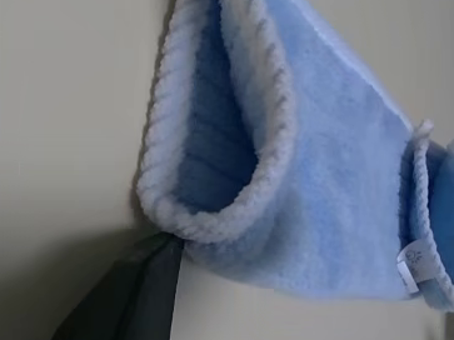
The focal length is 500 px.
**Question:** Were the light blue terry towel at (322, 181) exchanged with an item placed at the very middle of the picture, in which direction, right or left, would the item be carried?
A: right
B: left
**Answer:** A

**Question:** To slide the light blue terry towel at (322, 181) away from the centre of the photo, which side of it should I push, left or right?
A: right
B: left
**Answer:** B

